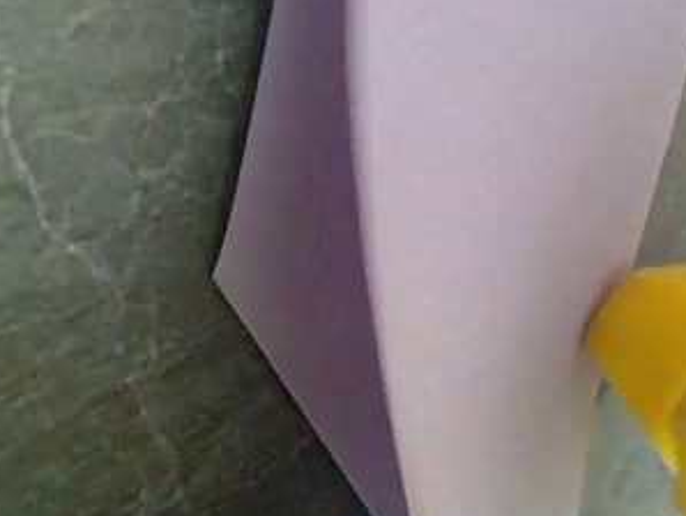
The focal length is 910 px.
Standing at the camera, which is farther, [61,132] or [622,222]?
[622,222]

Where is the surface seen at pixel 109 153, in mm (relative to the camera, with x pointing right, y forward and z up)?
(-18, 73, 8)

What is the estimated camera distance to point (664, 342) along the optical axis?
0.468ft

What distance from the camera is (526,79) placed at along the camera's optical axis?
0.372 feet

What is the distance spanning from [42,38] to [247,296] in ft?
0.101

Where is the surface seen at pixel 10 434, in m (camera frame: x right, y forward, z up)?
(-0.026, 0.073, -0.014)

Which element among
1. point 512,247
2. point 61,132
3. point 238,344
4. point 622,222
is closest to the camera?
point 61,132

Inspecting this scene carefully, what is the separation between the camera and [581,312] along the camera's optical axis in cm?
14.4

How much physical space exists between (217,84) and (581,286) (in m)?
0.082

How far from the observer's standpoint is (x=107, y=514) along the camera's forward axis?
83mm

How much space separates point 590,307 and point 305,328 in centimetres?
7.1

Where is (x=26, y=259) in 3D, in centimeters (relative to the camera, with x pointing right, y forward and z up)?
(-2.4, 7.0, 0.0)

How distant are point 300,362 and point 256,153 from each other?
2.3cm

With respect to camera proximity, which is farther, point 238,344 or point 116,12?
point 238,344

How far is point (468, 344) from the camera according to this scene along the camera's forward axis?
0.388 feet

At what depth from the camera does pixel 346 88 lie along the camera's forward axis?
8.5 cm

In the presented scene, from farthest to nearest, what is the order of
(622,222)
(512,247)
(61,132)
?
(622,222) > (512,247) > (61,132)

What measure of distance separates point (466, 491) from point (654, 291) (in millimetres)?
45

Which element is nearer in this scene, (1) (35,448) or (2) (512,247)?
(1) (35,448)

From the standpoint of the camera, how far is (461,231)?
0.110 meters

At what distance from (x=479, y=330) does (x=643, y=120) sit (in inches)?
2.06

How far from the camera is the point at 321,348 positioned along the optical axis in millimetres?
95

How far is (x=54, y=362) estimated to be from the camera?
2.94 inches
